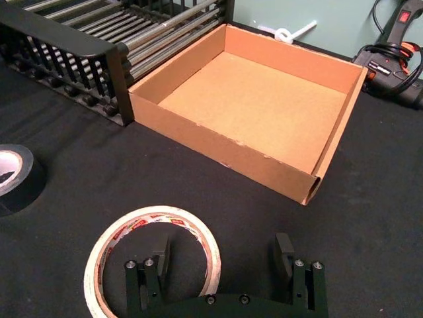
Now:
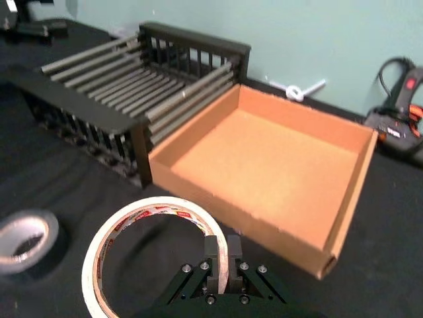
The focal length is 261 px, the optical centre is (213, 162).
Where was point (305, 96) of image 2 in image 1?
[294, 39]
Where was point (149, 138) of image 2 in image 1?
[128, 70]
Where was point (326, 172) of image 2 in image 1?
[313, 111]
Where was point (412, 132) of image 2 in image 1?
[401, 69]
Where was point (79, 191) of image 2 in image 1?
[57, 130]
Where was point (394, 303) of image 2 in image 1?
[374, 224]
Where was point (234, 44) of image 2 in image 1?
out of view
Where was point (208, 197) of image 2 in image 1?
[192, 129]
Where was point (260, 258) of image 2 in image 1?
[245, 188]
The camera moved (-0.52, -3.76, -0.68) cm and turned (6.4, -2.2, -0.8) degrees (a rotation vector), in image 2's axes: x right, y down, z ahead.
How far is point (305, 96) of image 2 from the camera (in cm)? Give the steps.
In image 1: (294, 39)
Lens distortion: small
Corrected for the turn = (294, 39) rotated by (-6.4, 2.2, 0.8) degrees = (303, 73)
Shift in y = 73 - 96 = -23 px
Pixels from centre = 73 - 162 = -89 px
Depth = (focal length × move down - pixels from centre × move ahead) / shift = (261 × (-3.76) - (-89) × (-0.68)) / (-23) = (-981.36 - 60.52) / (-23) = -1041.88 / (-23) = 45.3 cm
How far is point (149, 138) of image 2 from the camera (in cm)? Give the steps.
In image 1: (128, 70)
Lens distortion: small
Corrected for the turn = (128, 70) rotated by (-6.4, 2.2, 0.8) degrees = (143, 101)
Shift in y = 101 - 138 = -37 px
Pixels from centre = 101 - 162 = -61 px
Depth = (focal length × move down - pixels from centre × move ahead) / shift = (261 × (-3.76) - (-61) × (-0.68)) / (-37) = (-981.36 - 41.48) / (-37) = -1022.84 / (-37) = 27.6 cm
